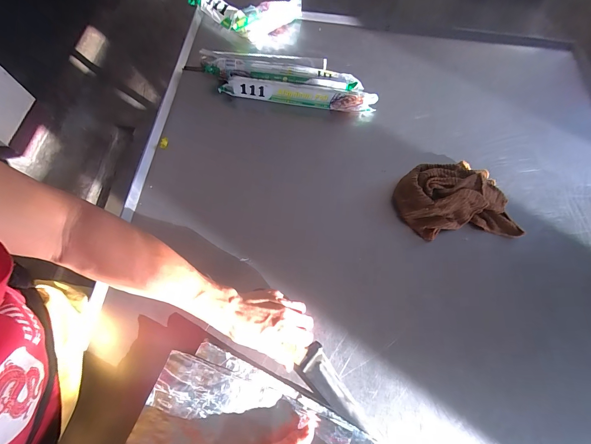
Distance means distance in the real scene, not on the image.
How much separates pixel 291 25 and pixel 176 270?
70.8cm

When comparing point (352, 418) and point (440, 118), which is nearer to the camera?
point (352, 418)

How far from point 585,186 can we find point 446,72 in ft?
1.362

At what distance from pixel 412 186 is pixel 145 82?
167.2 cm

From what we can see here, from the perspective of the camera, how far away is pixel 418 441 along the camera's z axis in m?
0.413

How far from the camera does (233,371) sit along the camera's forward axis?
16.65 inches

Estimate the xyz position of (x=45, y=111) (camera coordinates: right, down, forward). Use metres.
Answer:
(-1.333, -0.587, 1.454)

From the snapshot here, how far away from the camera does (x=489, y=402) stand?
437 millimetres

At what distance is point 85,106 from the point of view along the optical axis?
151.8cm

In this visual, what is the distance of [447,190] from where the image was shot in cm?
53.3

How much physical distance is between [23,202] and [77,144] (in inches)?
60.85

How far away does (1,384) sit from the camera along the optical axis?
0.256 metres

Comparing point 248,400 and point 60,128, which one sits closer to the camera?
point 248,400

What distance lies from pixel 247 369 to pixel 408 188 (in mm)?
434

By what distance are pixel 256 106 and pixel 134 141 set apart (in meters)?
1.110

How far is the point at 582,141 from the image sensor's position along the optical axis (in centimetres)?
66.2

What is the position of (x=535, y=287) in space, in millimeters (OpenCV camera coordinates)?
(440, 119, 500)

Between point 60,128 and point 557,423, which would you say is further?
point 60,128

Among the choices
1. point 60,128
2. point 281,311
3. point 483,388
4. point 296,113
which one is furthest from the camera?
point 60,128

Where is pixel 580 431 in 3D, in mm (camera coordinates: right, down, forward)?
(442, 325, 423)

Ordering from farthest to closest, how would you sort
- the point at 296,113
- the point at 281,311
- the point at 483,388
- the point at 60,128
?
the point at 60,128
the point at 296,113
the point at 483,388
the point at 281,311

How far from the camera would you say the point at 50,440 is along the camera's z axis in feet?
1.081

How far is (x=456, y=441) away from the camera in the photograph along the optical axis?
16.39 inches
